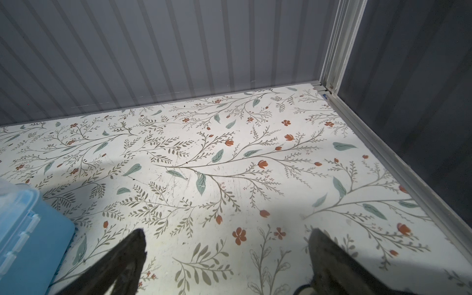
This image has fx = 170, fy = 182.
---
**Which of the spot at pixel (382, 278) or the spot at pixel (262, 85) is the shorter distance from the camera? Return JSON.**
{"estimate": "spot at pixel (382, 278)"}

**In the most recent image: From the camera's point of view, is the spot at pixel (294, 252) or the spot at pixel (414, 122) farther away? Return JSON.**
{"estimate": "spot at pixel (414, 122)"}

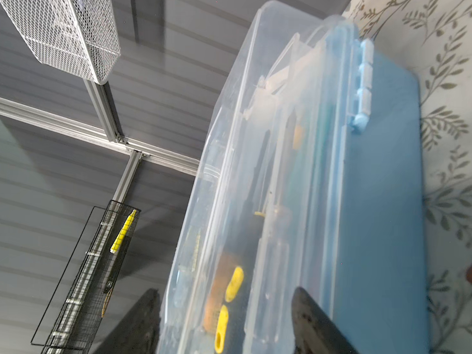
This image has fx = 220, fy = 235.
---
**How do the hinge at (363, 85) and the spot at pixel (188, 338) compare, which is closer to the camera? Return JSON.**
{"estimate": "spot at pixel (188, 338)"}

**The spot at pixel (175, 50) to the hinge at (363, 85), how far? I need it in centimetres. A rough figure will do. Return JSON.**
{"estimate_cm": 43}

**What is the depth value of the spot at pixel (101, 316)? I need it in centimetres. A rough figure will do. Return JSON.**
{"estimate_cm": 53}

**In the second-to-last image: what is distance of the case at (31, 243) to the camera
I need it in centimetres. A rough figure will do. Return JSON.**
{"estimate_cm": 16}

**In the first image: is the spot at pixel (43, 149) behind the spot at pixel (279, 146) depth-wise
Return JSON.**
{"estimate": true}

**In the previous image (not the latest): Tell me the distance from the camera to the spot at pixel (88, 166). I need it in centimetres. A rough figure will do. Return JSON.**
{"estimate_cm": 31}

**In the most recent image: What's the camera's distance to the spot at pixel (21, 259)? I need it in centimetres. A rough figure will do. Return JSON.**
{"estimate_cm": 60}

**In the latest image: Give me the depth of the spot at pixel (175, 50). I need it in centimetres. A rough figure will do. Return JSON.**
{"estimate_cm": 46}

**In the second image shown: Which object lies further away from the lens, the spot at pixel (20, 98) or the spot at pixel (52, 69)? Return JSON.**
{"estimate": "spot at pixel (20, 98)"}

